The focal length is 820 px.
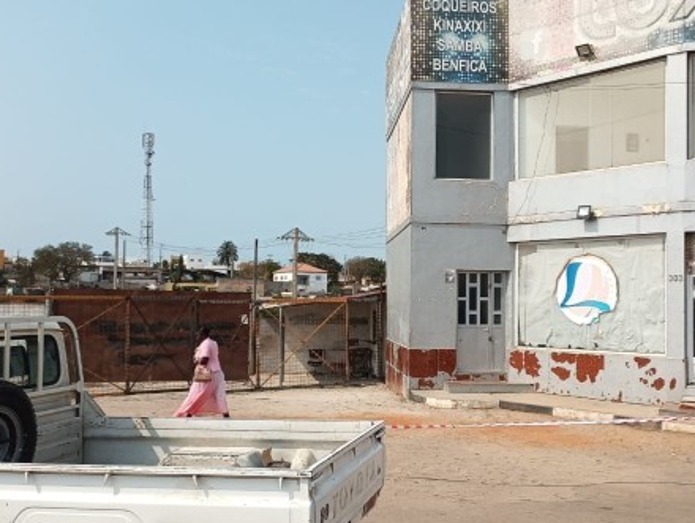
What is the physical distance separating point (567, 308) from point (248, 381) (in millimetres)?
7400

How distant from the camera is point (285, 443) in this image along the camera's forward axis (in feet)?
17.7

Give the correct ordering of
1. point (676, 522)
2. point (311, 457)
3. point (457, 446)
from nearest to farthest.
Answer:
point (311, 457) < point (676, 522) < point (457, 446)

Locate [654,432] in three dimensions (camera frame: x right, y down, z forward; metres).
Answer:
(4.75, 2.64, 12.28)

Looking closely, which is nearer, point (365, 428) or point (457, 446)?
point (365, 428)

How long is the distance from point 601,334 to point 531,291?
1.80 metres

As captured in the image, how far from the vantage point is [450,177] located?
55.5 ft

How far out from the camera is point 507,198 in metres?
16.9

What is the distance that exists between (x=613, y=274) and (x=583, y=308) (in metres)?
0.90

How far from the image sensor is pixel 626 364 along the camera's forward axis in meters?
14.6

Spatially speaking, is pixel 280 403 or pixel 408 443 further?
pixel 280 403

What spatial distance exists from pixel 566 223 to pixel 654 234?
183cm

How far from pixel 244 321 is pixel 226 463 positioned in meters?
13.3

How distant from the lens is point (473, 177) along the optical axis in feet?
55.7

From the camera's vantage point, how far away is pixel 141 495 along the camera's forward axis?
386 cm

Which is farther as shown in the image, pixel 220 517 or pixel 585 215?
pixel 585 215

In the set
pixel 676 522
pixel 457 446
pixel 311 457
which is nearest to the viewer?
pixel 311 457

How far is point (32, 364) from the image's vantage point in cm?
560

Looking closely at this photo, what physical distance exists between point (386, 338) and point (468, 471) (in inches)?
427

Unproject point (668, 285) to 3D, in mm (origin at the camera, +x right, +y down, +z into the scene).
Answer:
(5716, 418, 14144)

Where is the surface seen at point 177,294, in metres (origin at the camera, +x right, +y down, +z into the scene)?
(-3.70, 0.73, 18.22)

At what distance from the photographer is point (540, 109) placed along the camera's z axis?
54.2 ft

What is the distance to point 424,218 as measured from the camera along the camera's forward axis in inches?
659
